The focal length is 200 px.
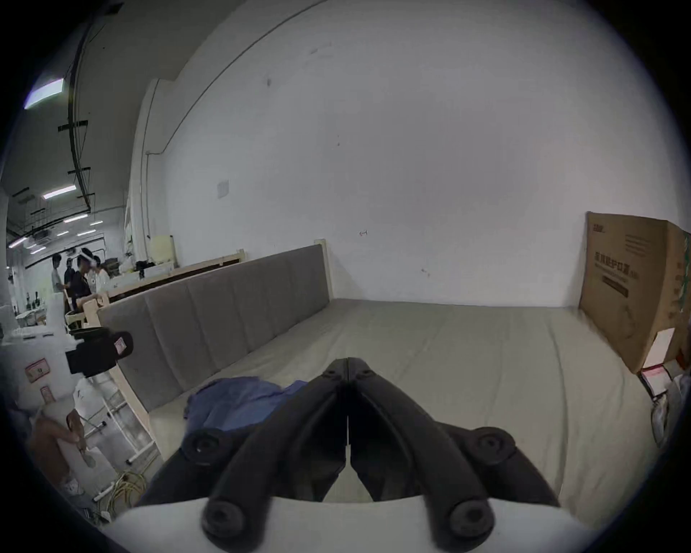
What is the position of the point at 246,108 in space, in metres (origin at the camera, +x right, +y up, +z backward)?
(-0.874, 1.487, -1.266)

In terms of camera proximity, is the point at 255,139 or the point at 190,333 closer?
the point at 190,333

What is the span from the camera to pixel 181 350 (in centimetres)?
50.2

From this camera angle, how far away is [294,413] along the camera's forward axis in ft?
0.207

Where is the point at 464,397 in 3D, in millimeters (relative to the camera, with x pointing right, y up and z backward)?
(302, -306, -403)

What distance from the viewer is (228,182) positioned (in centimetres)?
157.3

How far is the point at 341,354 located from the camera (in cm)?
69.3

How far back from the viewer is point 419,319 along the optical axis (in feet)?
2.840

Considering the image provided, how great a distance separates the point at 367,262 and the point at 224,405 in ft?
3.170

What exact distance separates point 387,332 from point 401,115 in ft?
3.507

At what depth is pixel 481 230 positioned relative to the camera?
817 millimetres

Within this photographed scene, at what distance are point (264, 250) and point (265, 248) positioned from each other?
0.73 inches

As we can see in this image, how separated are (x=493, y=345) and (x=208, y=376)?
102.3 cm

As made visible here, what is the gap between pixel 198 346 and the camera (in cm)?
55.8

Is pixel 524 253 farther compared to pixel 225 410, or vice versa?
pixel 524 253

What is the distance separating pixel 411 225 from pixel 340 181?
47.3 cm

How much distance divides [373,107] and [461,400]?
4.368ft

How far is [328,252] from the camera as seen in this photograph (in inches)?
49.68

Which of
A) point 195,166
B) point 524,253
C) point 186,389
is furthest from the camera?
point 195,166

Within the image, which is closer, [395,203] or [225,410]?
[225,410]

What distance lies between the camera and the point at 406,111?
0.798 meters

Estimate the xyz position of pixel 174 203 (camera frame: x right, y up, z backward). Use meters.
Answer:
(-2.783, 1.184, -2.415)

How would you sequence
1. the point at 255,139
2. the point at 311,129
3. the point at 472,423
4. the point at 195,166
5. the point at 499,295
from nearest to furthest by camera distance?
the point at 472,423
the point at 499,295
the point at 311,129
the point at 255,139
the point at 195,166
